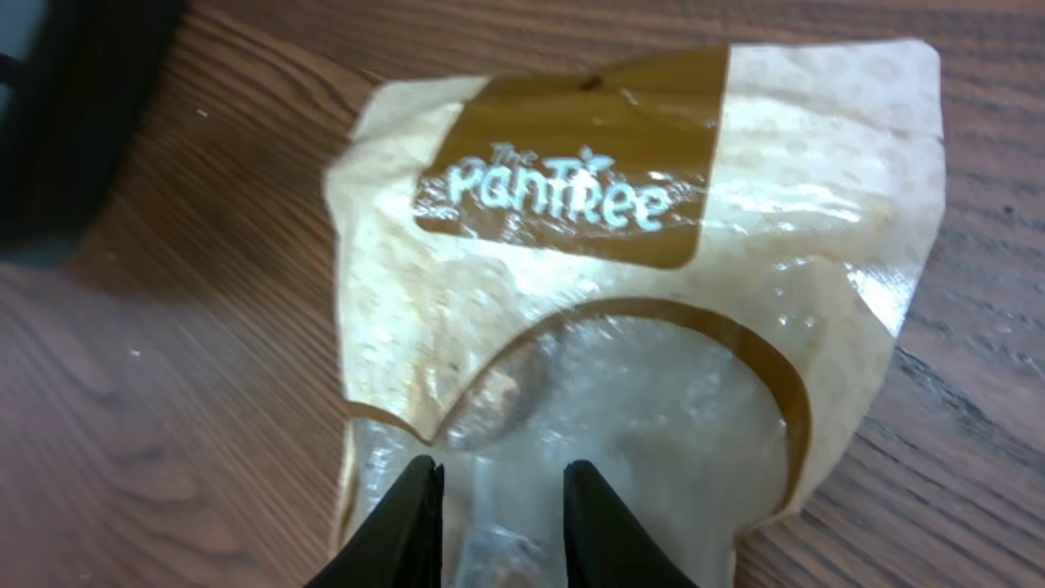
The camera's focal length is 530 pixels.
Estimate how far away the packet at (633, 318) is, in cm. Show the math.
Actual span ~ 13.4 cm
Endpoints: (339, 328), (904, 309)
Span in the image = sqrt((904 - 339)**2 + (328 - 309)**2) = 565 px
Depth = focal length * actual span / span in the image = 530 * 13.4 / 565 = 12.6 cm
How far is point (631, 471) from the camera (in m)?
0.125
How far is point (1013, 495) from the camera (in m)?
0.104
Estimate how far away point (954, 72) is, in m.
0.118
